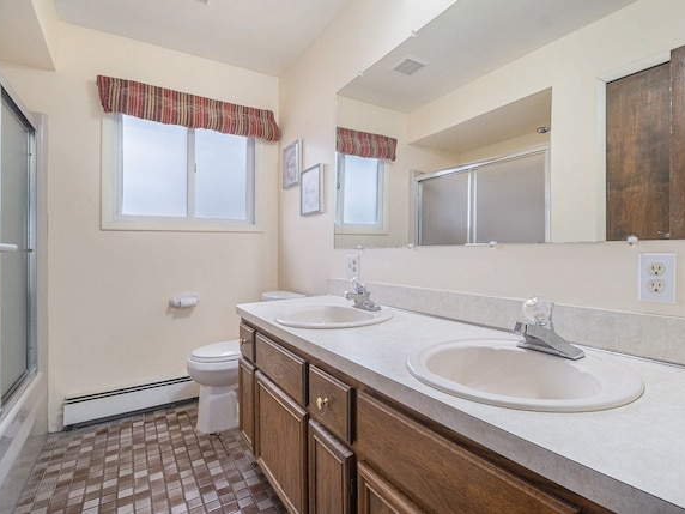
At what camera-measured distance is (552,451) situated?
0.45m

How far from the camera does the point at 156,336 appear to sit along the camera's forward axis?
7.77ft

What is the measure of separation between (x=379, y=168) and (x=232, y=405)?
5.23 ft

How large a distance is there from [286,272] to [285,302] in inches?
36.4

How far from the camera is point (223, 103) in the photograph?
250cm

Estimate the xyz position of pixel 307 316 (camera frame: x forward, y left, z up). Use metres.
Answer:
(1.57, 0.16, -0.27)

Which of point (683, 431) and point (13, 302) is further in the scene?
point (13, 302)

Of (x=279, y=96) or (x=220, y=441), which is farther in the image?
(x=279, y=96)

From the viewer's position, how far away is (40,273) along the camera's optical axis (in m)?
2.04

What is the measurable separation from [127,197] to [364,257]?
166 cm

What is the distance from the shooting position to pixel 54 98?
2.08 meters

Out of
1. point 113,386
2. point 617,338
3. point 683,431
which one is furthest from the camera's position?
point 113,386

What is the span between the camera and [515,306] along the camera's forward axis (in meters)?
1.07

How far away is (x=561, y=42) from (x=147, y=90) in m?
2.29

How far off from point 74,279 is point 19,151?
74 cm

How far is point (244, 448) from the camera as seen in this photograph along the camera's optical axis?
190 centimetres

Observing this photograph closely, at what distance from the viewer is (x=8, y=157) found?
5.62 feet

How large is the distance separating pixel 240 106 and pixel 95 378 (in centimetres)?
205

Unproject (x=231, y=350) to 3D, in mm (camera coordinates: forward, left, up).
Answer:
(2094, 658, -557)

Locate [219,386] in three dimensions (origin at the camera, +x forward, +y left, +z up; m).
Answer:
(2.03, 0.71, -0.75)

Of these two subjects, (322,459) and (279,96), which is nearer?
(322,459)

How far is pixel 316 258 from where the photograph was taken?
2.24 m

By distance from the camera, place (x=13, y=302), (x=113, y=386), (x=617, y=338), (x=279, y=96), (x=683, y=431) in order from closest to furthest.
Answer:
(x=683, y=431) → (x=617, y=338) → (x=13, y=302) → (x=113, y=386) → (x=279, y=96)
